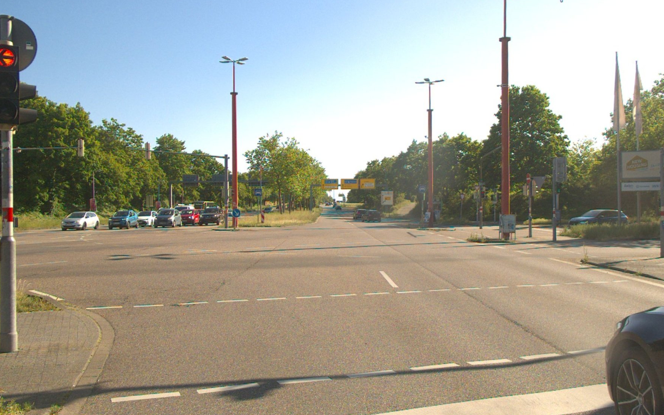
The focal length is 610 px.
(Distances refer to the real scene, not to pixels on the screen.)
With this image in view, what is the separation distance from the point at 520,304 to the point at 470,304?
36.0 inches

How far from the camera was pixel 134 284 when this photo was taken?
12.5m

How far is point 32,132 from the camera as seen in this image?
61.7 meters

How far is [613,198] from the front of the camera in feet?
224

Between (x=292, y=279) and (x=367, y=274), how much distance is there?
6.60 ft

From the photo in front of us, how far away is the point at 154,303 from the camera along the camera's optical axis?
1022 cm

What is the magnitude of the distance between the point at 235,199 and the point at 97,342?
41.0 meters

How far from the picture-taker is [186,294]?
1113 centimetres

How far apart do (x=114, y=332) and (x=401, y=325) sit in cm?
380

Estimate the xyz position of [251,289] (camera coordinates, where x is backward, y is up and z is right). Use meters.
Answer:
(-11.80, -1.53, -1.58)

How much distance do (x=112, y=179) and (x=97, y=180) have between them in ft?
6.76

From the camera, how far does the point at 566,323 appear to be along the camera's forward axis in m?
8.65

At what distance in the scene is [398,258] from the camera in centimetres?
1938

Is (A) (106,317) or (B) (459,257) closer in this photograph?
(A) (106,317)

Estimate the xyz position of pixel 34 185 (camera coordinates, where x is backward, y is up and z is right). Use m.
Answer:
(-62.13, 2.16, -30.59)

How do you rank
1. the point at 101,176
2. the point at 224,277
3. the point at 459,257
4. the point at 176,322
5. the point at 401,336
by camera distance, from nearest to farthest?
the point at 401,336
the point at 176,322
the point at 224,277
the point at 459,257
the point at 101,176

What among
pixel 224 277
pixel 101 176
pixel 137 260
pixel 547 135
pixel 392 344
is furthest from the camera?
pixel 101 176

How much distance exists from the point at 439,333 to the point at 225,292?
201 inches

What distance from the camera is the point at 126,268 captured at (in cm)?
1561

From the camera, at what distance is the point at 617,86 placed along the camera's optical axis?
35.3 metres

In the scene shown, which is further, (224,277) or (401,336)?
(224,277)

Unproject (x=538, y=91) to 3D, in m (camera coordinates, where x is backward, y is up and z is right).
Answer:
(-66.48, 12.00, 22.56)

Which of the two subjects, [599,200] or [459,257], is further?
[599,200]
